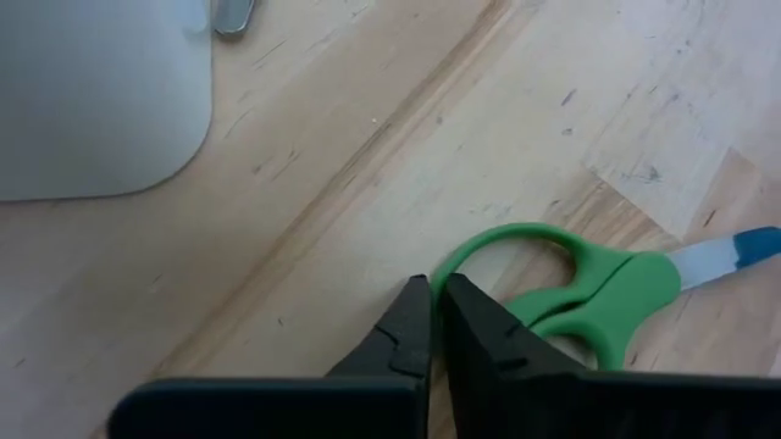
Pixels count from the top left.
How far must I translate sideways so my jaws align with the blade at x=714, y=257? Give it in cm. Right by 8.8cm.
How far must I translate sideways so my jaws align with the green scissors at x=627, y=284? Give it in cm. Right by 5.6cm.
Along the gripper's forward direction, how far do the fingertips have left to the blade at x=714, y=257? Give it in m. Approximately 0.013m.
